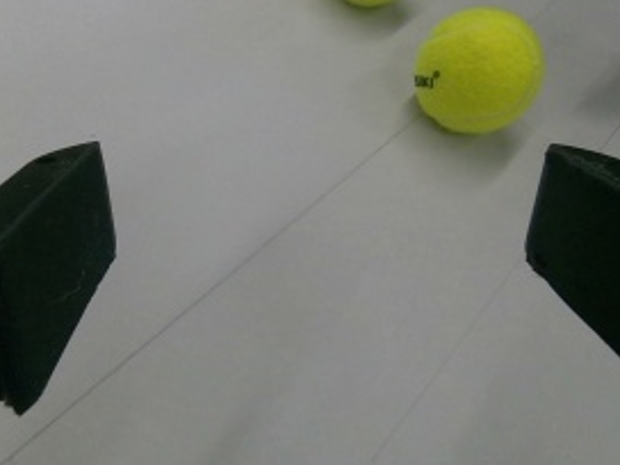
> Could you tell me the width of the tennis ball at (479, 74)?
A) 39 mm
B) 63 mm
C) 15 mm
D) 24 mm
B
